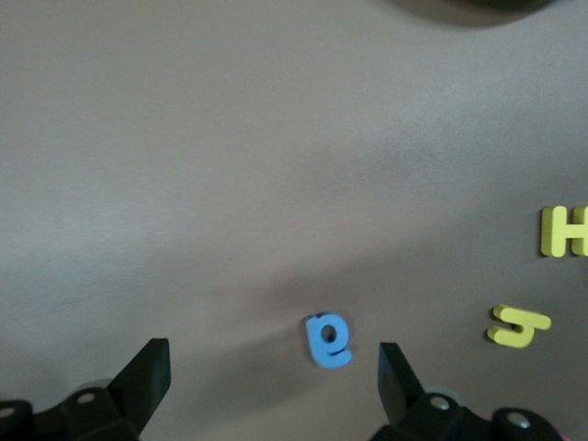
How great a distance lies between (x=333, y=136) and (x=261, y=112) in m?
0.04

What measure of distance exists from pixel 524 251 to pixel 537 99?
0.09m

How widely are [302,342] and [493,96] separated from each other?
0.626ft

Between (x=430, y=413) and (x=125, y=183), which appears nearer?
(x=430, y=413)

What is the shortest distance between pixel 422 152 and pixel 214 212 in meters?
0.13

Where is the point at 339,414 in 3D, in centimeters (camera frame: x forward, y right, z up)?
(22.4, 2.7, -12.0)

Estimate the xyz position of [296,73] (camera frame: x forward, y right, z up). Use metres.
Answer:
(0.208, 0.000, 0.089)

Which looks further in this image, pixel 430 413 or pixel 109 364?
pixel 109 364

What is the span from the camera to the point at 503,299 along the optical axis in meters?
0.22

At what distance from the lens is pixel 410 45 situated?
0.692ft

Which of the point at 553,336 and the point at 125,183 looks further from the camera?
the point at 553,336

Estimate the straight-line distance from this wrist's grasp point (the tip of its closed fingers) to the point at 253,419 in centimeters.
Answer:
8.4

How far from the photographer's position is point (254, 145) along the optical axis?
21.0 cm

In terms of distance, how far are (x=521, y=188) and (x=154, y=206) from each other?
224 millimetres

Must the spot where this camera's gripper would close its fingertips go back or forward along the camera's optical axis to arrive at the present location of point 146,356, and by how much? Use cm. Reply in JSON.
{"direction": "back", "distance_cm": 3.3}

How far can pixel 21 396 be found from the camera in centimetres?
21.3

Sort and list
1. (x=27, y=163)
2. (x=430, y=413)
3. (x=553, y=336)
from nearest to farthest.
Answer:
1. (x=430, y=413)
2. (x=27, y=163)
3. (x=553, y=336)

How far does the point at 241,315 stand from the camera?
21.6cm

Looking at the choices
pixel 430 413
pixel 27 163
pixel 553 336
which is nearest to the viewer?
pixel 430 413

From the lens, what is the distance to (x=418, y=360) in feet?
0.73

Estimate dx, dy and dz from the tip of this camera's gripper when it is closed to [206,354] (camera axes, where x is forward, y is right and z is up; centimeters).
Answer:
(5.2, -4.5, -1.7)

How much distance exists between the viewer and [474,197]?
219 mm

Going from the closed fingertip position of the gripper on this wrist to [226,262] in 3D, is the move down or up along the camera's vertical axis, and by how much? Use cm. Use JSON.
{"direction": "up", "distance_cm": 4.0}

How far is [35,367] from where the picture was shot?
0.21 metres

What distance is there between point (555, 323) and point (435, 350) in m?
0.08

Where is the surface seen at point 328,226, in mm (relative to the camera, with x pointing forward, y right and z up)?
(215, 19, -1)

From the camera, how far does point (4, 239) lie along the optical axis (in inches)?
8.12
